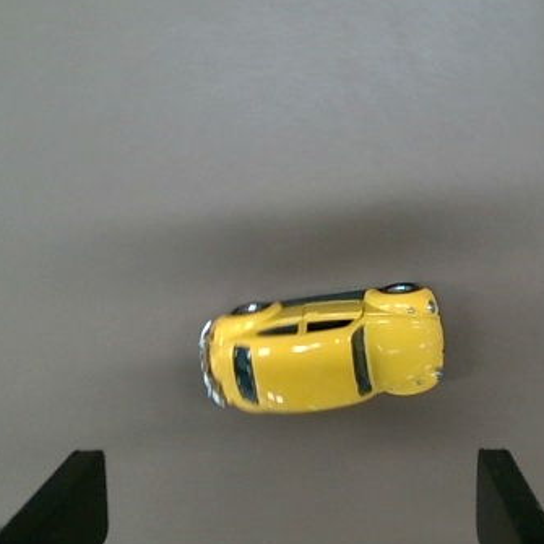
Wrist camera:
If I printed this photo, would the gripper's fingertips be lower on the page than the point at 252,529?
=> nope
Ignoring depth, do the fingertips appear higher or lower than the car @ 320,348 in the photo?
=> lower
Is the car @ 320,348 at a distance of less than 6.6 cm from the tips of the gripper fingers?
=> nope
